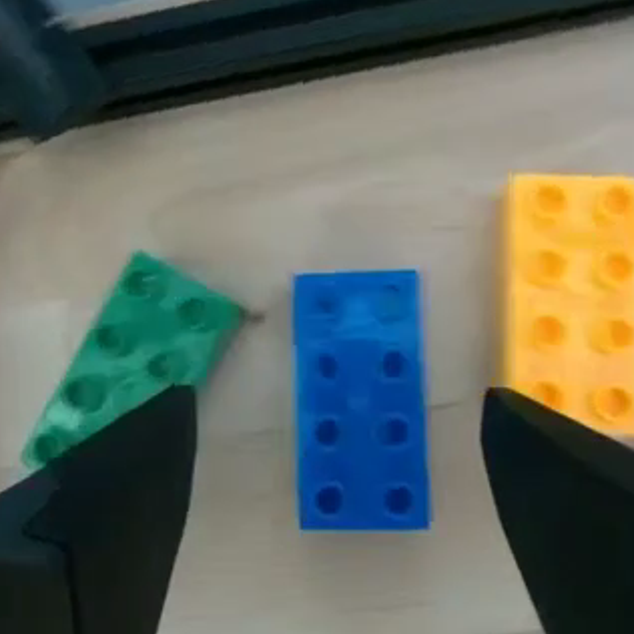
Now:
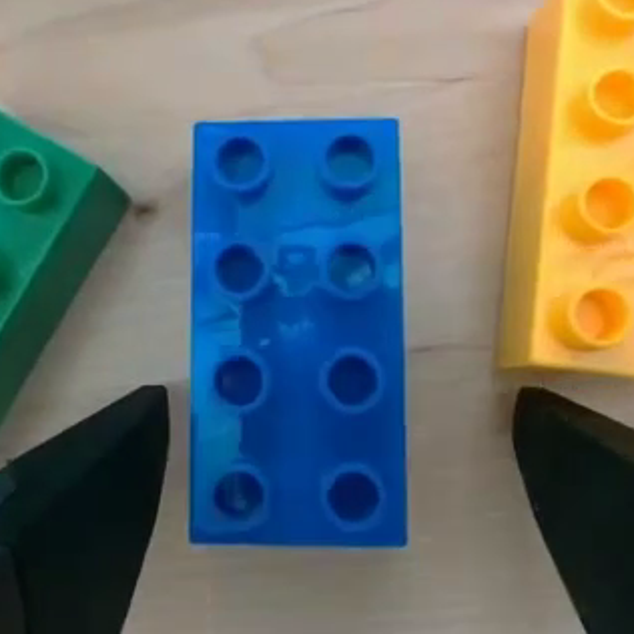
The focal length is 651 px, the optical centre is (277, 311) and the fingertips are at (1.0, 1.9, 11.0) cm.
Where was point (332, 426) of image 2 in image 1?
[384, 458]
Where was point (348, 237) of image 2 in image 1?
[391, 347]
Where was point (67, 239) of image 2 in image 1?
[218, 345]
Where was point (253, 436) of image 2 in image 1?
[336, 464]
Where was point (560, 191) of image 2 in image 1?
[520, 323]
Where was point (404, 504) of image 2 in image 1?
[427, 504]
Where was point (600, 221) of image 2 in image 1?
[544, 340]
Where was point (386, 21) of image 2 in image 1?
[409, 190]
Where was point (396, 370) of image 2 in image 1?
[421, 426]
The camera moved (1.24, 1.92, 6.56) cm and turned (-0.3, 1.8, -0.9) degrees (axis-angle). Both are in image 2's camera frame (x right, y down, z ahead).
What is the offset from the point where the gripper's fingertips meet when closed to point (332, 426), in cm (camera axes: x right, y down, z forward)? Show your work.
Match in image 1: (384, 458)
Lens distortion: small
With the camera's turn undone = (384, 458) rotated by (0.3, -1.8, 0.9) degrees = (361, 455)
Parallax in x = 361 - 332 = 29 px
Pixels from centre = 361 - 277 = 84 px
Depth = (focal length * move right - pixels from centre * move ahead) / parallax = (651 * 1.24 - 84 * 6.56) / 29 = (807.24 - 551.04) / 29 = 256.2 / 29 = 8.8 cm
Right of the camera = (x - centre x) * depth / focal length = (332 - 277) * 8.8 / 651 = 0.7 cm
Down from the camera = (y - centre y) * depth / focal length = (426 - 311) * 8.8 / 651 = 1.6 cm
Offset = (right, down, depth) - fingertips = (0.7, 1.6, 8.8) - (1.0, 1.9, 11.0) = (-0.3, -0.3, -2.2) cm
If I closed now, would that point be between the fingertips? maybe
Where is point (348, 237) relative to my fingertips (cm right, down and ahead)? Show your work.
Match in image 1: (391, 347)
Lens distortion: small
With the camera's turn undone = (391, 347) rotated by (0.3, -1.8, 0.9) degrees = (369, 345)
Parallax in y = 345 - 237 = 108 px
Pixels from centre = 345 - 311 = 34 px
Depth = (focal length * move down - pixels from centre * move ahead) / parallax = (651 * 1.92 - 34 * 6.56) / 108 = (1249.92 - 223.04) / 108 = 1026.88 / 108 = 9.5 cm
Right of the camera = (x - centre x) * depth / focal length = (348 - 277) * 9.5 / 651 = 1.0 cm
Down from the camera = (y - centre y) * depth / focal length = (237 - 311) * 9.5 / 651 = -1.1 cm
Offset = (right, down, depth) - fingertips = (1.0, -1.1, 9.5) - (1.0, 1.9, 11.0) = (0.0, -3.0, -1.5) cm
If I closed now, would that point be between the fingertips? no
